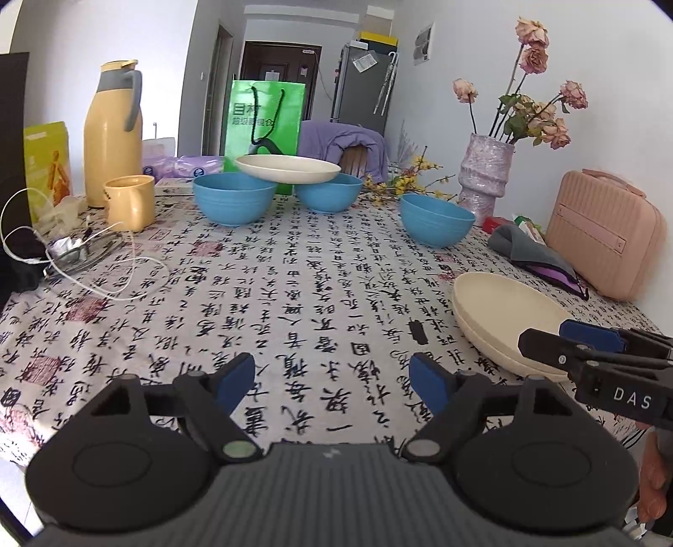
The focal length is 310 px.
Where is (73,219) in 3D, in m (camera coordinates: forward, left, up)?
(0.410, 0.460, 0.108)

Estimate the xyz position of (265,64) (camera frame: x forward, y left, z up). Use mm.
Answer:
(3908, 1029, 3297)

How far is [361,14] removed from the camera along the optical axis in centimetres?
317.5

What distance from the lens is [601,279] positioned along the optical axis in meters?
0.49

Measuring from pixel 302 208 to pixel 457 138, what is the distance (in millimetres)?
1376

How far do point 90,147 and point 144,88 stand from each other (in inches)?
99.21

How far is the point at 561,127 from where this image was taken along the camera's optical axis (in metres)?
0.52

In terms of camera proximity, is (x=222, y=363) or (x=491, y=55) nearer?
(x=222, y=363)

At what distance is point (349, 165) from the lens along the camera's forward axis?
1.30 m

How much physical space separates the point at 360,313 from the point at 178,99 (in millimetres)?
2858

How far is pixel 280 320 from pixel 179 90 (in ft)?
9.37

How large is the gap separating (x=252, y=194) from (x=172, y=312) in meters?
0.23

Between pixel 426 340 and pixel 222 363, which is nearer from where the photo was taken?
pixel 222 363

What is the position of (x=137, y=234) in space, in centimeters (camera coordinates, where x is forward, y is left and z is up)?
(42.4, 30.9, 7.2)

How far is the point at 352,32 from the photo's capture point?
3675 mm

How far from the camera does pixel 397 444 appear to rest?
194 millimetres

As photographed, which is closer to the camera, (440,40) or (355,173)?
(355,173)

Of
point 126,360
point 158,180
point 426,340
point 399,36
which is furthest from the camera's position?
point 399,36

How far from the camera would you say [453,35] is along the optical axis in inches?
57.08

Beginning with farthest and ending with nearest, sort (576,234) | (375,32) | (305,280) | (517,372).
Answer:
(375,32) → (576,234) → (305,280) → (517,372)

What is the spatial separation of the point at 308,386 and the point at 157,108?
3.00 m

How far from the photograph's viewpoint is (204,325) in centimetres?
27.5

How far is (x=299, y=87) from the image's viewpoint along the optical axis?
60.4cm
